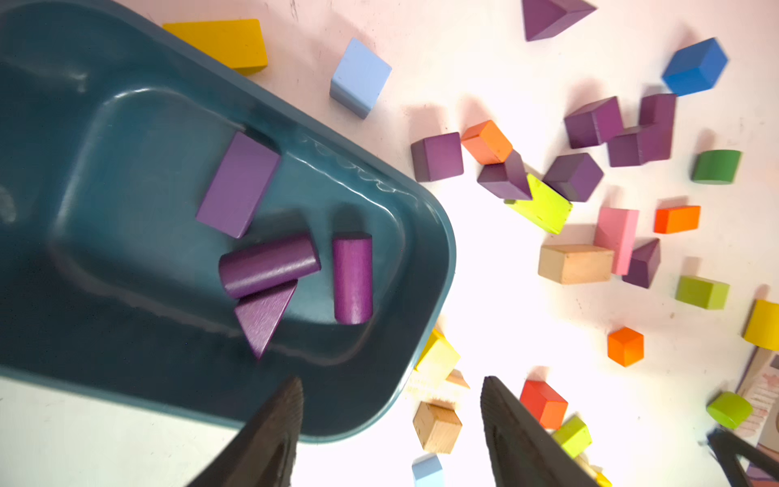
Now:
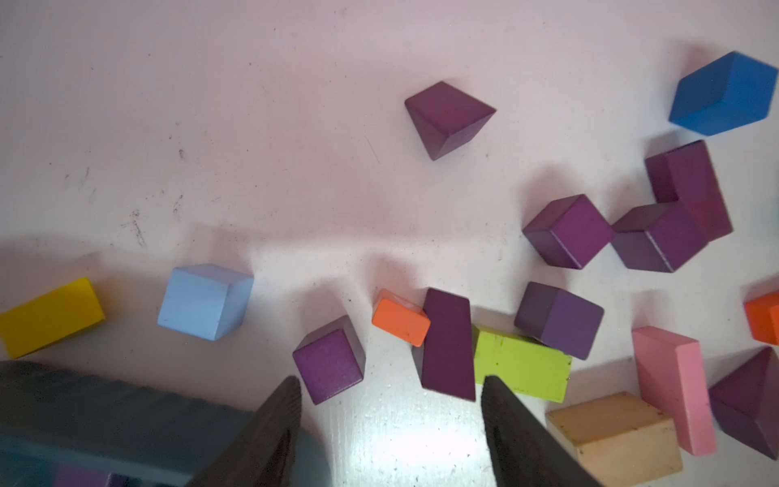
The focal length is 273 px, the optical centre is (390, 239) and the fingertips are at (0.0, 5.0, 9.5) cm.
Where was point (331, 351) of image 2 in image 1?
[448, 147]
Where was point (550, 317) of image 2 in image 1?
[576, 170]
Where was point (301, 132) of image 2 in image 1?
out of view
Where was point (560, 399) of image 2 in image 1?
[558, 231]
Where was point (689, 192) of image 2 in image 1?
[660, 123]
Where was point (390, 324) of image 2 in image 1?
[489, 140]
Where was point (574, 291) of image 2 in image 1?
[593, 158]
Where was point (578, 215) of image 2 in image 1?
[610, 108]
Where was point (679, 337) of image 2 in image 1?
[629, 209]
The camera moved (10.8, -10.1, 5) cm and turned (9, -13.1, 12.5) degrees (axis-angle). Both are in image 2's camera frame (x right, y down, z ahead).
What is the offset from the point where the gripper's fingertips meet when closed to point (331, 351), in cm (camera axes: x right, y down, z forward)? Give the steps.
Match in image 1: (448, 147)
Lens distortion: small, but non-square pixels can throw off triangulation
Estimated depth ≈ 14.4 cm
Right of the camera ≈ -3.1 cm
Down from the camera ≈ 5.6 cm
Offset = (right, down, depth) - fingertips = (-3.1, 5.6, 14.4) - (0.0, 5.0, 9.5) = (-3.1, 0.6, 4.9) cm
Between the fingers? no
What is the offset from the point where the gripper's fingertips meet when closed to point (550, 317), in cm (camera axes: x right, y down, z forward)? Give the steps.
Match in image 1: (576, 170)
Lens distortion: small
Corrected for the turn = (576, 170) rotated by (-9, 13.1, -12.5) degrees = (654, 153)
Parallax in y = 153 - 317 = -164 px
Pixels from centre = 153 - 239 = -86 px
Depth = (focal length × move down - pixels from centre × move ahead) / parallax = (273 × (-10.1) - (-86) × 5) / (-164) = (-2757.3 - (-430)) / (-164) = -2327.3 / (-164) = 14.2 cm
Right of the camera ≈ 8.3 cm
Down from the camera ≈ 3.9 cm
Offset = (right, down, depth) - fingertips = (8.3, 3.9, 14.2) - (0.0, 5.0, 9.5) = (8.3, -1.1, 4.7) cm
Between the fingers? no
